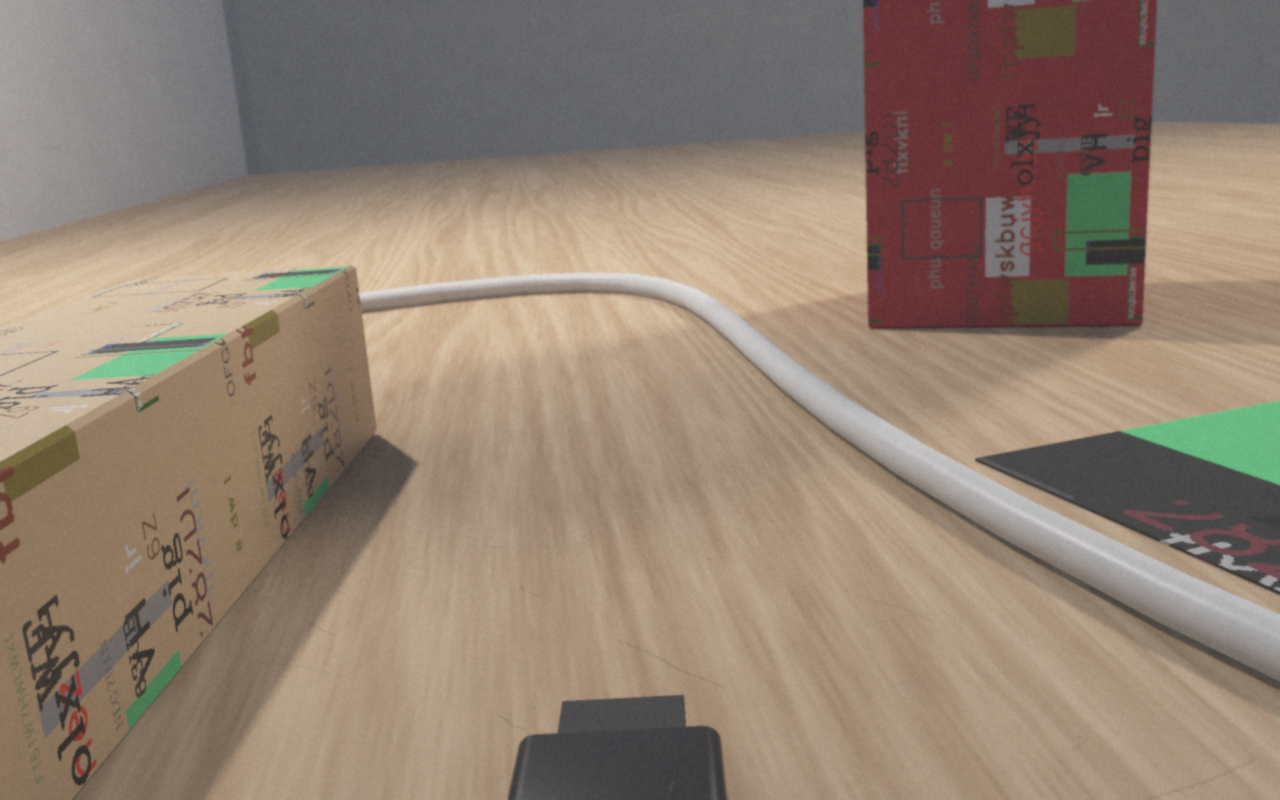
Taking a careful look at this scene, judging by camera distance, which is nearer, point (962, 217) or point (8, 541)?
point (8, 541)

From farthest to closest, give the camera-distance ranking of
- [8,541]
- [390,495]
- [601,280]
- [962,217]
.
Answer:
[601,280] → [962,217] → [390,495] → [8,541]

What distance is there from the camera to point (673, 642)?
0.145m

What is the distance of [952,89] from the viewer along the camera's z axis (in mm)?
298

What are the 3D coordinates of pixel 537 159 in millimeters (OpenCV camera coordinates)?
(-126, -296, 1428)

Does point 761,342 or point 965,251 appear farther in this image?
point 965,251

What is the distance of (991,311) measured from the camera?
31.0 centimetres

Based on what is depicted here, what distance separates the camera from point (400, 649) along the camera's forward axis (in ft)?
0.486

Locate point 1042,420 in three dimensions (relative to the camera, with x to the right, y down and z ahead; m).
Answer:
(0.079, 0.004, 0.227)

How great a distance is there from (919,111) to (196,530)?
8.62 inches

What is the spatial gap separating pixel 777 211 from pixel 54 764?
0.561 meters

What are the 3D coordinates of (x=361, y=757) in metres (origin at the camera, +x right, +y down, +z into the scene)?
(-0.030, 0.038, 0.124)

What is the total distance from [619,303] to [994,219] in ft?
0.430

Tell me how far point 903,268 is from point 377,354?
0.489 ft

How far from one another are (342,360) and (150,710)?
99 mm

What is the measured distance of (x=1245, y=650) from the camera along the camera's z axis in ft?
0.418

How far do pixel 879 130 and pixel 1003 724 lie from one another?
213 millimetres

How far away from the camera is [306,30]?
2695 millimetres

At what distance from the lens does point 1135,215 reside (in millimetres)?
294

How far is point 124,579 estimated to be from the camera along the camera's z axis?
0.434 feet

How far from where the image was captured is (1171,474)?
0.191 m

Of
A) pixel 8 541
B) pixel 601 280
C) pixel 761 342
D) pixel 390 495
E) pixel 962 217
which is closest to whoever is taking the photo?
pixel 8 541

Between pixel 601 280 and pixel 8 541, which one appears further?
pixel 601 280
